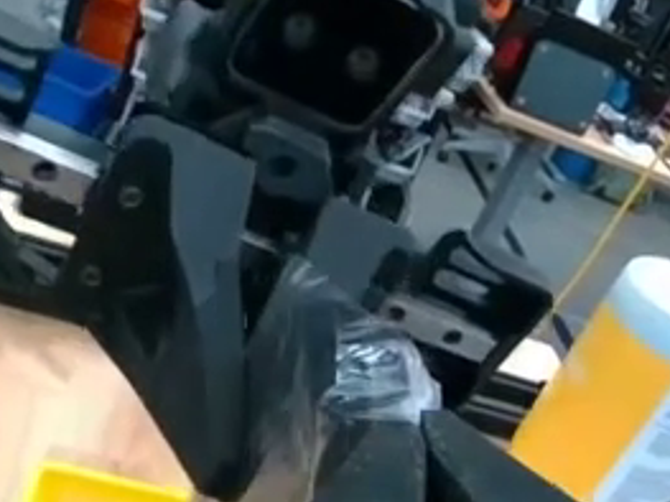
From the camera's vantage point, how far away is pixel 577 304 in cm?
334.5

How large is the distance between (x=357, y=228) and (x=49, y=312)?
452 millimetres

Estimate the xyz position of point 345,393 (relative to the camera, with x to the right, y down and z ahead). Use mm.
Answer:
(1, 20, 115)

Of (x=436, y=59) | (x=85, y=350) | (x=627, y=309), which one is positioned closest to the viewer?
(x=436, y=59)

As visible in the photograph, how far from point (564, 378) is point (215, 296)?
42.5 centimetres

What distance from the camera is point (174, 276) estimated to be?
6.88 inches

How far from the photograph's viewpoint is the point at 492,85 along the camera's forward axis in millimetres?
2327

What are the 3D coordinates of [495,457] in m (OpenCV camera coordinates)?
(0.017, 0.022, 0.087)

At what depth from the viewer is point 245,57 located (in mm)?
213

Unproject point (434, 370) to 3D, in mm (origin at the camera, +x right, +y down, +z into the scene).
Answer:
(30, 37, 250)

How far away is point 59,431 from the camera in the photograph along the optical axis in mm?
506

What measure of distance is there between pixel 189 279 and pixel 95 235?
3.3cm

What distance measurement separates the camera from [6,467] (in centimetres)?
46.5

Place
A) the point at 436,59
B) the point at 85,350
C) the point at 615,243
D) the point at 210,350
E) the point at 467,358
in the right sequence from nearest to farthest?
the point at 210,350
the point at 436,59
the point at 467,358
the point at 85,350
the point at 615,243

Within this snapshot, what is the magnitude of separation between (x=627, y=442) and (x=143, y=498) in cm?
29.6

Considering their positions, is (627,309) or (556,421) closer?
(627,309)

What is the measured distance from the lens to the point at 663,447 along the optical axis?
503 mm

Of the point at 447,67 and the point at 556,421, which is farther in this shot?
the point at 556,421

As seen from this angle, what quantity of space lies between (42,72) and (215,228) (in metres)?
0.055

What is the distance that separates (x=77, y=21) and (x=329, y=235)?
102.36 inches

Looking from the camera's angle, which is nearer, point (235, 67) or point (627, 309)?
point (235, 67)

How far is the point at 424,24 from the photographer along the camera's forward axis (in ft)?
0.667

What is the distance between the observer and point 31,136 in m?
0.196
